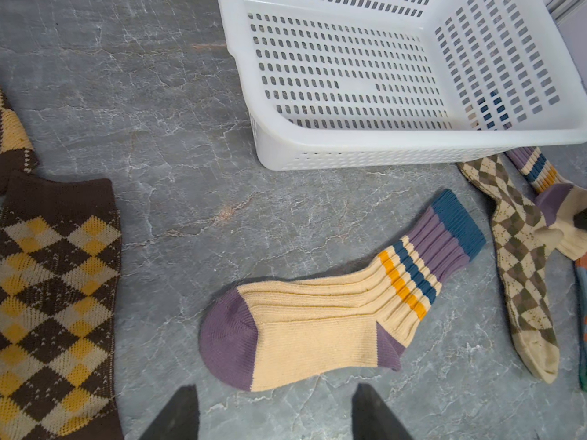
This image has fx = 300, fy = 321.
Query: When adding a border on one side to centre the dark-brown argyle sock @ (45, 295), which side gets the border, right or left?
Result: Left
Query: If I exchange the positions of the flat cream sock @ (323, 323) and the dark-brown argyle sock @ (45, 295), which way does the dark-brown argyle sock @ (45, 295) travel in this photo, right or left?
Result: Right
